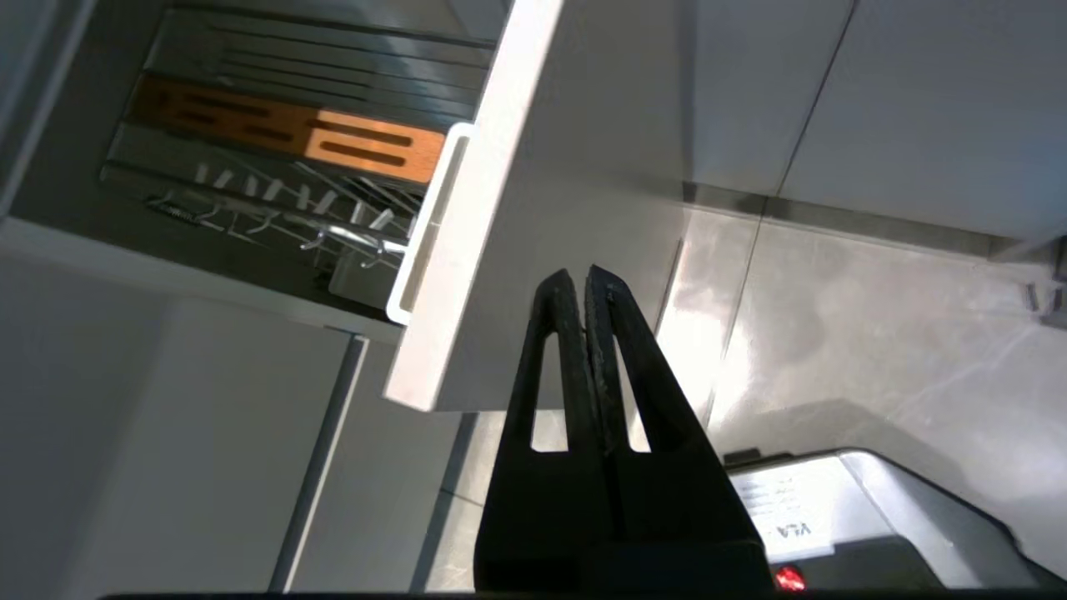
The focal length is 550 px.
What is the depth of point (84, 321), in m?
0.333
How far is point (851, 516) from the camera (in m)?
0.588
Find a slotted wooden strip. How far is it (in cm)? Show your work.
Position in the image: (357, 142)
Endpoints: (281, 152), (291, 104)
Span in pixels = sqrt((291 - 281)^2 + (152 - 104)^2) = 49 px
Real span: about 4.8 cm
Depth = focal length * real span / span in pixels = 550 * 4.8 / 49 = 53.9 cm
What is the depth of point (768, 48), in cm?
51.0
